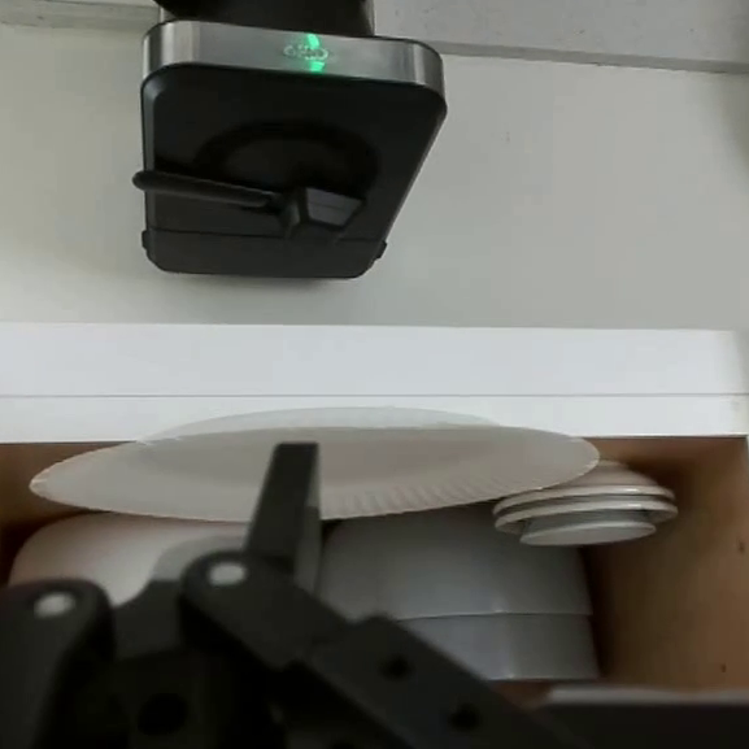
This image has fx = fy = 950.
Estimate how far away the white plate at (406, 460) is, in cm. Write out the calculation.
Physical size ~ 23.6 cm
Edge pixels: (43, 472), (597, 456)
Size in the image = sqrt((597 - 43)**2 + (472 - 456)**2) = 554 px
Distance = focal length * physical size / size in the image = 950 * 23.6 / 554 = 40.5 cm
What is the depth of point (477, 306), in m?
0.805
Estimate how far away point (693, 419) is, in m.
0.425
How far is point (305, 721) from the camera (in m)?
0.093
